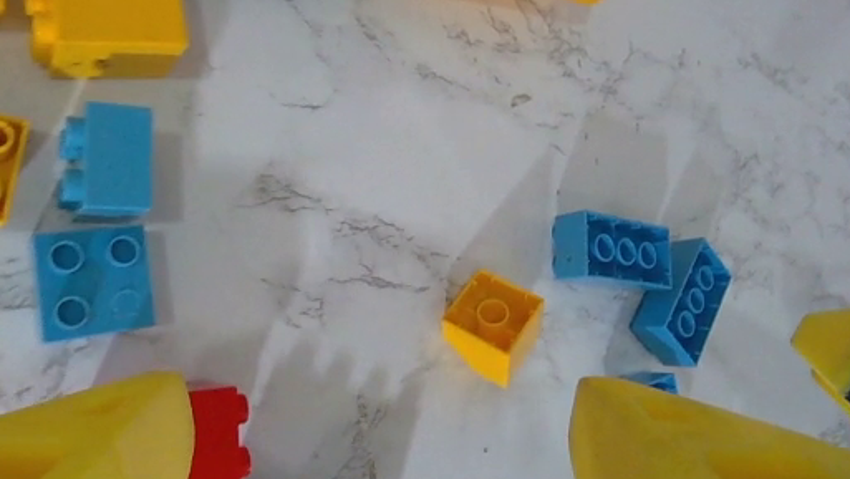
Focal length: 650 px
**The small blue lego at (106,143) and the yellow lego at (103,5): which one is farther from the gripper's fingertips?**
The yellow lego

**Along the horizontal axis, is the blue brick at (91,270) left of the end effector? (Y/N)**
Y

**Compared with the small blue lego at (106,143), is the blue brick at (91,270) down or up in the picture?**
Down

**Will the fingertips go beyond the blue brick at (91,270) if the gripper is pushed forward 20 cm? (Y/N)**
Y

